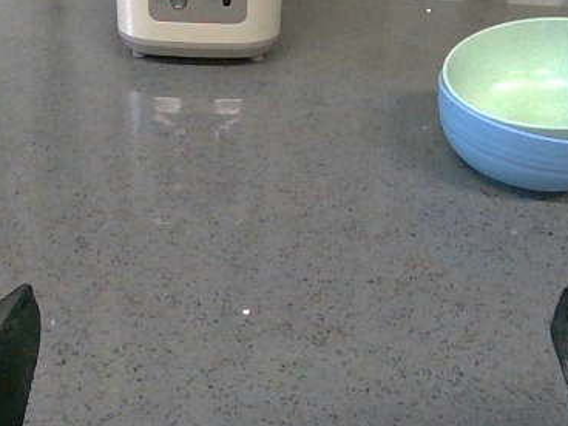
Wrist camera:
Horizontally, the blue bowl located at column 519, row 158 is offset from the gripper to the right.
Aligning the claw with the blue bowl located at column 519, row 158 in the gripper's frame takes 16.8 centimetres to the right and 10.8 centimetres down.
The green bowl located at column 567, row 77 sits 41.8 centimetres from the gripper's fingertips.
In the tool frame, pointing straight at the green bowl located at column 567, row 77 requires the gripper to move down.
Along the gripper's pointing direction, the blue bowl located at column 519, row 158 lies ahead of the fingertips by 25.5 centimetres.
